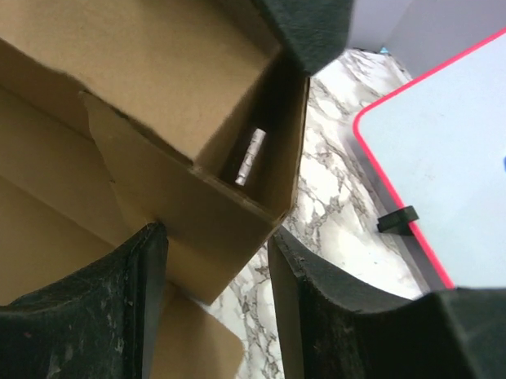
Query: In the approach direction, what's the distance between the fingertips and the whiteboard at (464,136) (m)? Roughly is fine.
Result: 0.15 meters
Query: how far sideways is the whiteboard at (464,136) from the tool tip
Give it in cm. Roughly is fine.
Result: right: 22 centimeters
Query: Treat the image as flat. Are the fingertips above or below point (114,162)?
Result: below
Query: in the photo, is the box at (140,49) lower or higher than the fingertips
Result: higher
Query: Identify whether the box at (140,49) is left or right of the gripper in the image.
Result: left
